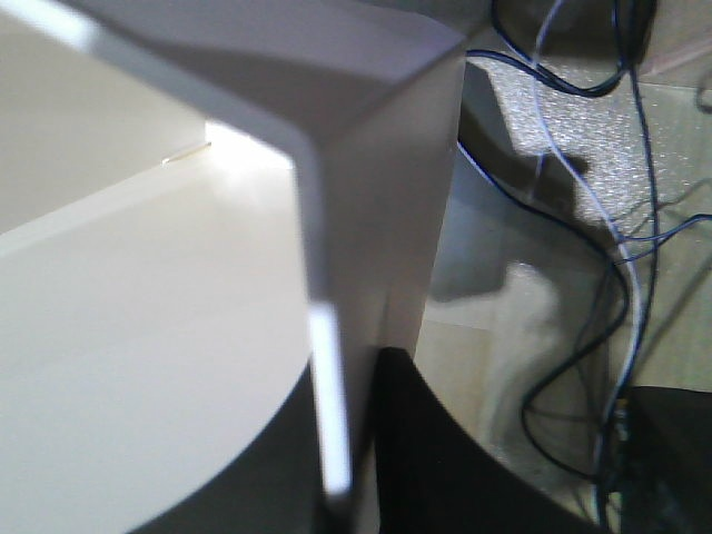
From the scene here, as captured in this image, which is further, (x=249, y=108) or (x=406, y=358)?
(x=406, y=358)

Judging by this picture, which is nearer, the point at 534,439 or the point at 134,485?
the point at 134,485

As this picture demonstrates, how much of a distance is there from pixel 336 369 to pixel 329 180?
0.042 m

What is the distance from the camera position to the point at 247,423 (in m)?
0.243

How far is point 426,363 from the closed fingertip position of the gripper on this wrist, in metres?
0.685

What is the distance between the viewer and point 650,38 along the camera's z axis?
0.628 meters

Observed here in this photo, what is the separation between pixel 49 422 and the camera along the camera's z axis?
23.3cm

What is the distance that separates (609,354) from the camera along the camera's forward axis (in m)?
0.725

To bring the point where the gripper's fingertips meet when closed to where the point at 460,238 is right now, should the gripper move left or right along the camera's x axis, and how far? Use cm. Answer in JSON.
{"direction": "right", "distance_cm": 13.6}

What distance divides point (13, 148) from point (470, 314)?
0.568 m

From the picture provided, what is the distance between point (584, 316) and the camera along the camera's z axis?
739mm

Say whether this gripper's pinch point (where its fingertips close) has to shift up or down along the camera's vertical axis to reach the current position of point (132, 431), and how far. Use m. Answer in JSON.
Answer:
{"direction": "down", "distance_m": 0.048}

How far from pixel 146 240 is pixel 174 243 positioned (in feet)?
0.060

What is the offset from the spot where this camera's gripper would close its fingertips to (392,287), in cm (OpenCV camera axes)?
(0.8, -2.1, 1.5)

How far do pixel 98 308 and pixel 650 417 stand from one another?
1.992 feet

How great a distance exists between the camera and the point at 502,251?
72.7cm

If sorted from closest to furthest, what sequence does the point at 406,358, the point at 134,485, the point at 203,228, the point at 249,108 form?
the point at 249,108 → the point at 406,358 → the point at 134,485 → the point at 203,228

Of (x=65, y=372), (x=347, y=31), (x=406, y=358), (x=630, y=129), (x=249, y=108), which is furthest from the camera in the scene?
(x=630, y=129)

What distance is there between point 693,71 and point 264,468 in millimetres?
685

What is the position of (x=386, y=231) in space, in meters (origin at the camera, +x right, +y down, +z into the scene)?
(0.006, -0.004, 0.115)

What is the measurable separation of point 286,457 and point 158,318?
0.241 m

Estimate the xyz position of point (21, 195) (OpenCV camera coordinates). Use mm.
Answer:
(-226, -37, 371)

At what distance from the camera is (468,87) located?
68.3 cm

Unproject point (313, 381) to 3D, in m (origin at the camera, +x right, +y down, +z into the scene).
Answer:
(-0.008, 0.023, 0.098)

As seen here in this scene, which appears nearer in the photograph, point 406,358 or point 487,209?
point 406,358

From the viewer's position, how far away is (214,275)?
34.4cm

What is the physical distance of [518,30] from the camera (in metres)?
0.657
